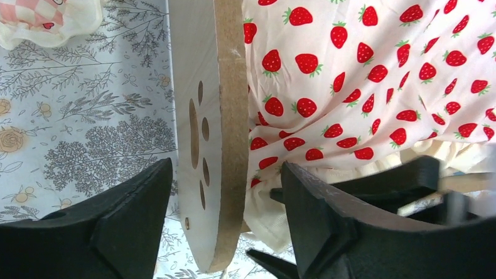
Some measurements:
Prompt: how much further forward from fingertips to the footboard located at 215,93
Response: 0.3 inches

